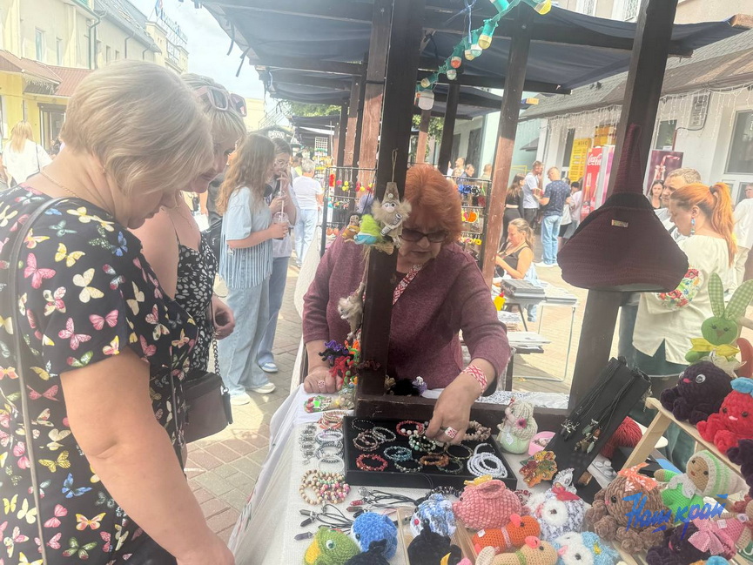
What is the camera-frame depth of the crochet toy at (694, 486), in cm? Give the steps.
Edges: (662, 502), (744, 482)
Physical span across the view ≈ 19.1 cm
Span in the image = sqrt((744 - 662)^2 + (502 - 482)^2) = 84 px
Focal length ≈ 520 px
Distance from the camera = focal length * physical span / span in the image = 520 * 19.1 / 84 = 118.2 cm
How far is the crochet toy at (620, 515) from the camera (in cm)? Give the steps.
Edges: (638, 464), (637, 554)
Physical span across the view ≈ 18.3 cm
Span in the image = sqrt((638 - 637)^2 + (554 - 464)^2) = 90 px
Distance from the camera = focal length * physical span / span in the image = 520 * 18.3 / 90 = 105.7 cm
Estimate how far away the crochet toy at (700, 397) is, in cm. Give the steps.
Edges: (722, 369), (675, 417)
Physical span across the view ≈ 16.1 cm
Span in the image = sqrt((722 - 675)^2 + (417 - 369)^2) = 67 px
Distance from the camera = focal length * physical span / span in the image = 520 * 16.1 / 67 = 125.0 cm
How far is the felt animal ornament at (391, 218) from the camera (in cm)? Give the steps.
Edges: (396, 185), (379, 235)
Physical span across the view ≈ 16.0 cm
Span in the image = sqrt((396 - 379)^2 + (235 - 185)^2) = 53 px
Distance from the camera = focal length * physical span / span in the image = 520 * 16.0 / 53 = 157.0 cm
